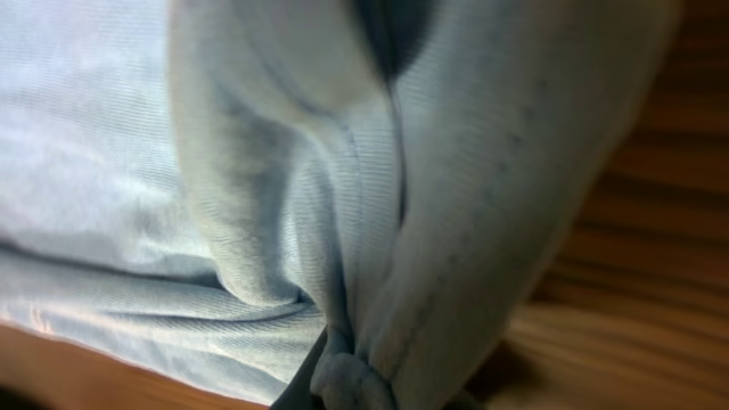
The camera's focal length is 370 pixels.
Input: What depth does the camera see the surface at x=584, y=218 at? Measure in centimetres.
Output: 6.7 cm.
Input: What's the front-to-back distance from the surface at x=485, y=281 to the surface at x=234, y=256, relative to the camera? Measure in centimetres.
Output: 2.6 cm.
Input: What's the distance to the surface at x=152, y=187 from the camera position? Measure in centimetres.
Output: 11.0 cm.
Input: From where this photo was taken, how far away is the surface at x=415, y=67? Measure in centimetres.
Output: 6.3 cm.
